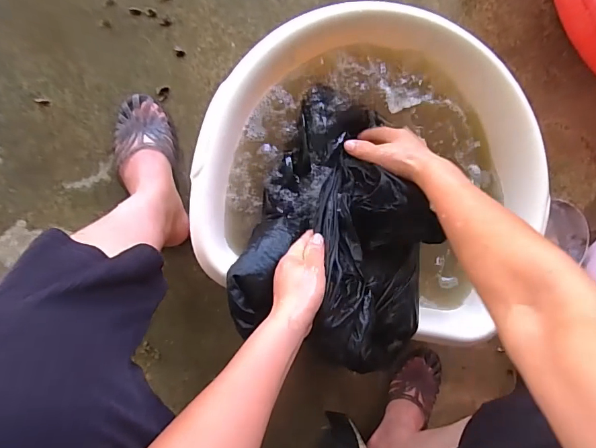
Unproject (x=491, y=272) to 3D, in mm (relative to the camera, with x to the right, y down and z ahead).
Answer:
(164, 41, 321)

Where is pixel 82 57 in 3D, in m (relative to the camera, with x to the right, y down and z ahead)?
(-0.323, -0.252, 0.649)

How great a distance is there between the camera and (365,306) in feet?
1.487

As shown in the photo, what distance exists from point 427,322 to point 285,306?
0.237 metres

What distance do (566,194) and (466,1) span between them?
383 mm

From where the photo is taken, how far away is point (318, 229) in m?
0.477

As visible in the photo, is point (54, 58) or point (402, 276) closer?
point (402, 276)

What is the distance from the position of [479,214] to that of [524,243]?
2.04 inches

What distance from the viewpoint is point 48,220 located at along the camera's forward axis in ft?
2.211

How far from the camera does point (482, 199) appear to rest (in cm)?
37.6

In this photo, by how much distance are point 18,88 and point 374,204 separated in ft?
1.890

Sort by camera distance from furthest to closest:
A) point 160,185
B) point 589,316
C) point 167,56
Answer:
point 167,56
point 160,185
point 589,316

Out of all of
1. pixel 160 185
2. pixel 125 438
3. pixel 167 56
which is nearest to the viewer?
pixel 125 438

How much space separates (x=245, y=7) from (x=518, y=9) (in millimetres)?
474

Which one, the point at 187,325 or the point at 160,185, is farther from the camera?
the point at 187,325

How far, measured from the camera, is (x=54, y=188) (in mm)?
684

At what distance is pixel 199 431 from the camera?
0.934ft

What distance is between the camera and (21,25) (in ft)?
2.070

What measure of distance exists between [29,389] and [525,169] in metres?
0.575

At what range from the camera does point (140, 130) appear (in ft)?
1.965

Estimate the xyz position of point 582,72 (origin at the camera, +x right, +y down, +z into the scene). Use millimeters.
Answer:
(517, -272, 688)

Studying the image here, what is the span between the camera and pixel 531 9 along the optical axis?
2.252 feet
